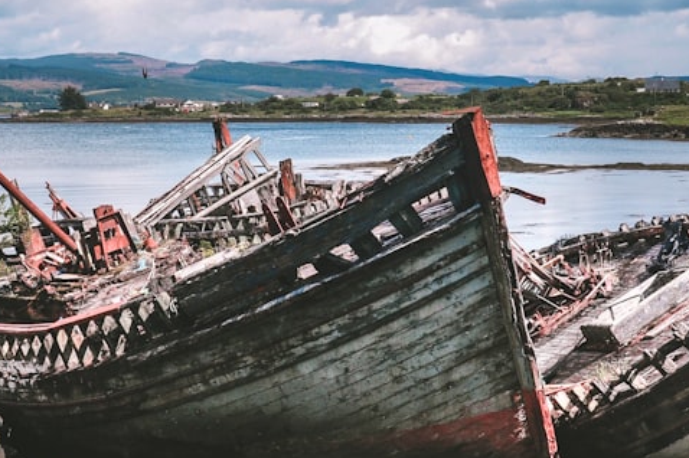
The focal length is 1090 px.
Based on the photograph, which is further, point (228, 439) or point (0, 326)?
point (0, 326)

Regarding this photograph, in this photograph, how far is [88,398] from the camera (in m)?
13.9

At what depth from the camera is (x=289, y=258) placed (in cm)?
1166

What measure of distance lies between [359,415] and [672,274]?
780 centimetres

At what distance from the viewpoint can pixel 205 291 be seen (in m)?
12.2

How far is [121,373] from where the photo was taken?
519 inches

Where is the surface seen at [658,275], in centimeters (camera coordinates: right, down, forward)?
(490, 73, 1696)

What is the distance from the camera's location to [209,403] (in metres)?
12.5

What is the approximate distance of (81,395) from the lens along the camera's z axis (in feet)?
45.8

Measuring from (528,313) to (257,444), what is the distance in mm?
5872

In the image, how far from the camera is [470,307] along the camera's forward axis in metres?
11.1

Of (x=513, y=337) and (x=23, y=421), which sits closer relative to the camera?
(x=513, y=337)

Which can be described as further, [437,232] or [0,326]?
[0,326]

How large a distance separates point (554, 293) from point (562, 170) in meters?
54.8

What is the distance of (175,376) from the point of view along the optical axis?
41.5ft

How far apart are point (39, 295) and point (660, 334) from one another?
357 inches

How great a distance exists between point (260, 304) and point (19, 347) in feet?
15.5

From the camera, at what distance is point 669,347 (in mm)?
11025

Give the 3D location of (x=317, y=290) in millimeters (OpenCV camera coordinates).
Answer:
(-277, 643, 11446)

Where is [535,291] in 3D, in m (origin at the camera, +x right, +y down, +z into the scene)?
(3.03, 1.00, 17.27)

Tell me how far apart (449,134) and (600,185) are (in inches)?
2065
